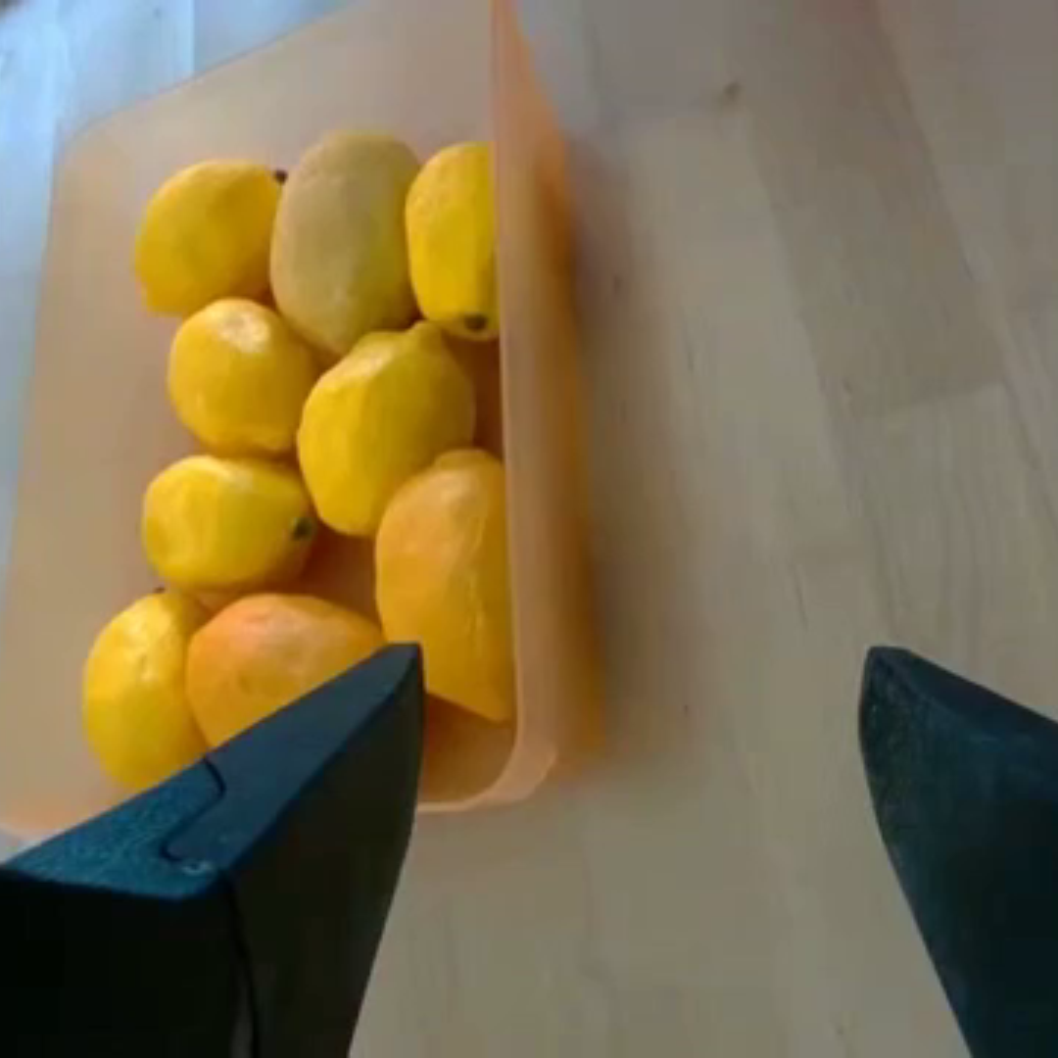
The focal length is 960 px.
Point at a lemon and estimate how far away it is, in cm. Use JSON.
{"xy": [389, 415], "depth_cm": 28.1}
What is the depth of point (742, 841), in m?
0.253
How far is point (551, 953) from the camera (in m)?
0.266
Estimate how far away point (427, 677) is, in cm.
25.4
